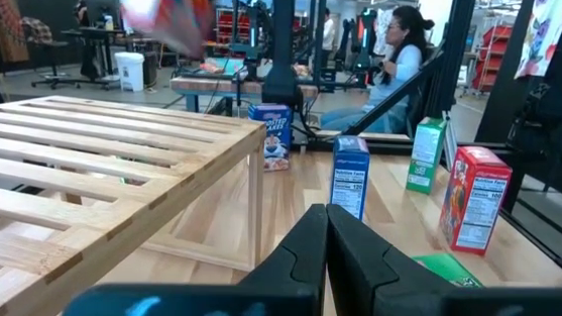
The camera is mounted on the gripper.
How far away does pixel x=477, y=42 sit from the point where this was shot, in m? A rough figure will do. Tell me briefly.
Close to 4.16 metres.

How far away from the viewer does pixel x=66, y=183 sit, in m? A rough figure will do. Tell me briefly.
Roughly 0.17 metres.

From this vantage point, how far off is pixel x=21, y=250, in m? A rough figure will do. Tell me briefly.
Roughly 0.12 metres.

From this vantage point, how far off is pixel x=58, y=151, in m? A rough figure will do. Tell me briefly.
Looks like 0.21 metres.

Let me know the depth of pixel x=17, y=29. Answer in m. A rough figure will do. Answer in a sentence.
It's roughly 4.25 metres from the lens.

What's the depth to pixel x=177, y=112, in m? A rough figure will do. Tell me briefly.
0.33 metres from the camera.

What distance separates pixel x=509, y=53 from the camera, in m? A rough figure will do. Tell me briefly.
Approximately 3.09 metres.

